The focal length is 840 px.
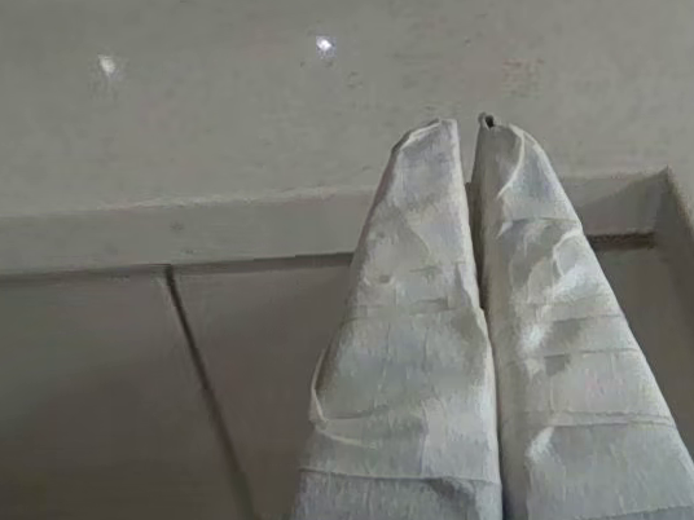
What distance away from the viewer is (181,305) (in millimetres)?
381

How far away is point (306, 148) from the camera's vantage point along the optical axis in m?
0.36

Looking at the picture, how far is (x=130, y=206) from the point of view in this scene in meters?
0.34

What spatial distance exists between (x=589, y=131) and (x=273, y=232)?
0.14 meters

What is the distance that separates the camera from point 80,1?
44.1 centimetres

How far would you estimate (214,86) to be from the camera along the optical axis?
38.8 cm

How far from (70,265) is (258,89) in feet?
0.37

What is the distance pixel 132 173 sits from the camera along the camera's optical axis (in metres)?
0.35

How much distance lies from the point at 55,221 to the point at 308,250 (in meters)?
0.10

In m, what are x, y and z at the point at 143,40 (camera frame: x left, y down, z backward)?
(0.101, -0.110, -0.415)

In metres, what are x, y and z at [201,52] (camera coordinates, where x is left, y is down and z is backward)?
(0.070, -0.102, -0.405)

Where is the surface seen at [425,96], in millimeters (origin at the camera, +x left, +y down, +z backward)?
(-37, -75, -375)

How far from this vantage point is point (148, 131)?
0.37m

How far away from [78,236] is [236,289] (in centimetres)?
7.1

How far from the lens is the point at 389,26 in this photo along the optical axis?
0.41 m

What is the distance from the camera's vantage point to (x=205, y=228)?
1.133 feet
